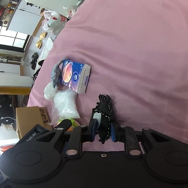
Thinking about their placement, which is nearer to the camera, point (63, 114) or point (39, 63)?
point (63, 114)

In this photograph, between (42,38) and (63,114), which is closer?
(63,114)

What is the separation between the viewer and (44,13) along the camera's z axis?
0.915 metres

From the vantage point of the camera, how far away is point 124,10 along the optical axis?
140 mm

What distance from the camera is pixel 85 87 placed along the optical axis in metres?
0.194

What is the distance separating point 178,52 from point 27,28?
101.50 inches

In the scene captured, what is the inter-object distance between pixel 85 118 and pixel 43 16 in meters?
2.431

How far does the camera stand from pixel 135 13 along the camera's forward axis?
128 millimetres

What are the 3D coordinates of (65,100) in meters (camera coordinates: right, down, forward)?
(-0.054, 0.012, 0.204)

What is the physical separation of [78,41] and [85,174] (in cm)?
23.2

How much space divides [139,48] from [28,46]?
2955 mm

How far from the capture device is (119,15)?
0.148m

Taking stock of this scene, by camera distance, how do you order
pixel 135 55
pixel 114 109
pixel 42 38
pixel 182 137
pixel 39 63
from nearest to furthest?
pixel 182 137, pixel 135 55, pixel 114 109, pixel 39 63, pixel 42 38

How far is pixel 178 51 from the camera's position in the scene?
0.094 meters

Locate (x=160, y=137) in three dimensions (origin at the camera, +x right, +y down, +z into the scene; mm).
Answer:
(52, 35, 68)

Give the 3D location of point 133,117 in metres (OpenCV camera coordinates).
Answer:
(0.054, 0.033, 0.138)

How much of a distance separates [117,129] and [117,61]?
10.1 centimetres

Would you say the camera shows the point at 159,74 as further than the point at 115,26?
No

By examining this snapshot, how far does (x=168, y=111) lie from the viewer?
0.354ft

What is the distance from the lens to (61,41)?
260 mm

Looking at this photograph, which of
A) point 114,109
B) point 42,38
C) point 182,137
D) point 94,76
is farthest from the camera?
point 42,38

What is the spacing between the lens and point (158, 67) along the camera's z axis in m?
0.115

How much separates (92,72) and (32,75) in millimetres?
1873
